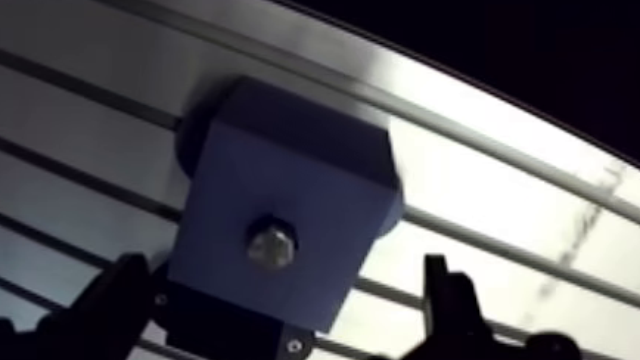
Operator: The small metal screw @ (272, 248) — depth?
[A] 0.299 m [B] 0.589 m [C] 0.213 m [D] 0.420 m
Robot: C
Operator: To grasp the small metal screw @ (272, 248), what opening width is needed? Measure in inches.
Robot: 0.7 in
